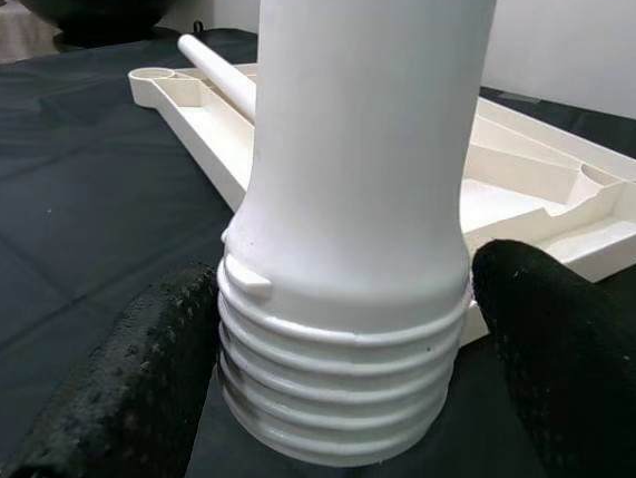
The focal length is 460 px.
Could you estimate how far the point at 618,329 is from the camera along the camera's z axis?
0.213 feet

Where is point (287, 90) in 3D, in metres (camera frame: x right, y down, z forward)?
(-0.005, -0.024, 0.075)

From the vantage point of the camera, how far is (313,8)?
6.7 cm

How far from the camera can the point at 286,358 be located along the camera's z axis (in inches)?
3.10

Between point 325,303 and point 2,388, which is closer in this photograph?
point 325,303

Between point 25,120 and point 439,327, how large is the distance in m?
0.522

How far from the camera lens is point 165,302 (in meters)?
0.074

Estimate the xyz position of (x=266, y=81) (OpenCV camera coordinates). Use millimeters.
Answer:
(-9, -27, 79)

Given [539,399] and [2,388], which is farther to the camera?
[2,388]

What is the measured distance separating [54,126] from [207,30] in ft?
1.573

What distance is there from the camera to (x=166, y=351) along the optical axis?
67 mm

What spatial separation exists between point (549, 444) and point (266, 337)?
0.161ft

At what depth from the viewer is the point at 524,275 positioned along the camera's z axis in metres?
0.081

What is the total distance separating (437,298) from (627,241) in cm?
27.9

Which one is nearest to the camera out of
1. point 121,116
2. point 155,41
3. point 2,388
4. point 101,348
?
point 101,348

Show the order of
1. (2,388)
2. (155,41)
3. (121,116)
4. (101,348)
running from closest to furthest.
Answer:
(101,348)
(2,388)
(121,116)
(155,41)

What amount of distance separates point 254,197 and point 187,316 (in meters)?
0.025

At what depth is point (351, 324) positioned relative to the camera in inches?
3.02

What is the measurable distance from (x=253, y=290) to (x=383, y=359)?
0.026 meters

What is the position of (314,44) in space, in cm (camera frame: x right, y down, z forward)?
(-0.1, -3.0, 6.9)

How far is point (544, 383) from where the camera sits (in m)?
0.073

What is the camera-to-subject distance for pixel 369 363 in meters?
0.078

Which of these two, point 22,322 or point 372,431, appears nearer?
point 372,431
